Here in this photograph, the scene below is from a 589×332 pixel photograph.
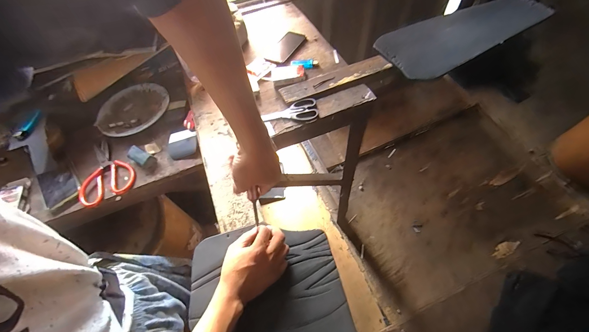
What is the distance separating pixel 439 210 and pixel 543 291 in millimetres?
471

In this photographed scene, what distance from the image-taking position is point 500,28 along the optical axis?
2.401ft

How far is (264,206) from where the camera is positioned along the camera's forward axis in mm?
1394

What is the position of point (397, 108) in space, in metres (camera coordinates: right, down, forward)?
(0.617, -0.342, 1.553)

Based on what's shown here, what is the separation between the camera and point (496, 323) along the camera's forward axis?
102.5 centimetres

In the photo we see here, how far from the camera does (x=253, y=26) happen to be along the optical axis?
0.91 metres

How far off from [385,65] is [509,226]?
1071mm

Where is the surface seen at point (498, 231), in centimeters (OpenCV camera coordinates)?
(95.0, 30.7, 121.5)

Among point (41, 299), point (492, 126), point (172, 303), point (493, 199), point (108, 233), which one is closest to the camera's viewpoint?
point (41, 299)

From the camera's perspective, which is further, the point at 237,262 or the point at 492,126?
the point at 492,126

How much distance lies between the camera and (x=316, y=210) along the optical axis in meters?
1.38

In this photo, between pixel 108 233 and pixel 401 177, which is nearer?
pixel 108 233

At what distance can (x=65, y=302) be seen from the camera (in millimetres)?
219

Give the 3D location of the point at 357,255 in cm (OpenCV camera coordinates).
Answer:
(29.9, 42.5, 123.5)

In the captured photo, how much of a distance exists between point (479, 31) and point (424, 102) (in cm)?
84.1

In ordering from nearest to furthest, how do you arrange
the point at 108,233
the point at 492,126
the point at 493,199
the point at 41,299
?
the point at 41,299 → the point at 108,233 → the point at 493,199 → the point at 492,126

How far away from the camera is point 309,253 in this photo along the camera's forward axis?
0.47 metres

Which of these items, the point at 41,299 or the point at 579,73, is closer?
the point at 41,299

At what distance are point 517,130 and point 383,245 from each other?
1.10 meters

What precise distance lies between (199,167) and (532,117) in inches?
84.18

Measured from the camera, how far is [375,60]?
0.73 metres

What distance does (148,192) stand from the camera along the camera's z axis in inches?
25.03

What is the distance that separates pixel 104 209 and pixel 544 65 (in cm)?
247.0
